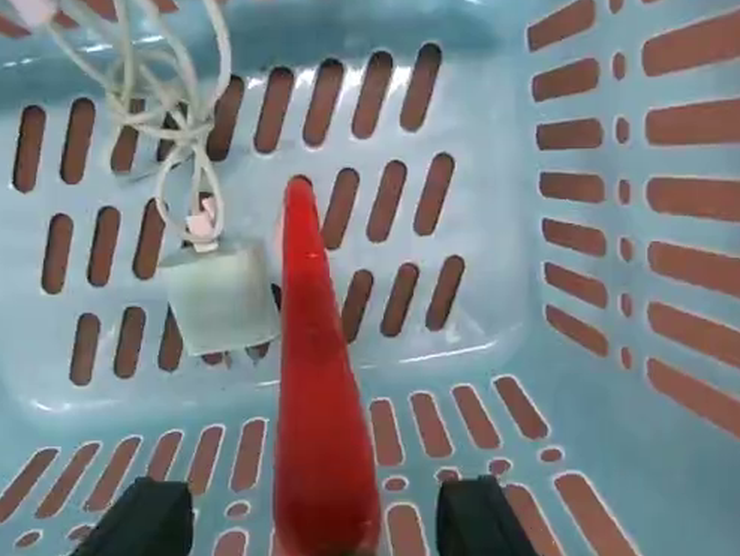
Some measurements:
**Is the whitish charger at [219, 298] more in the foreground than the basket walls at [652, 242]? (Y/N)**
N.

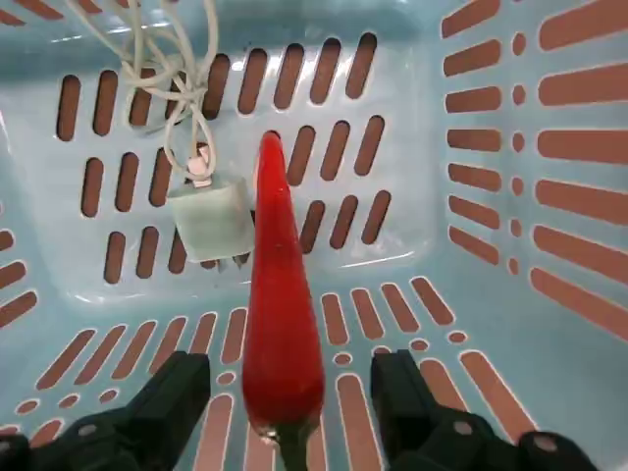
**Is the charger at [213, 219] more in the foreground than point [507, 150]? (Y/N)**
N.

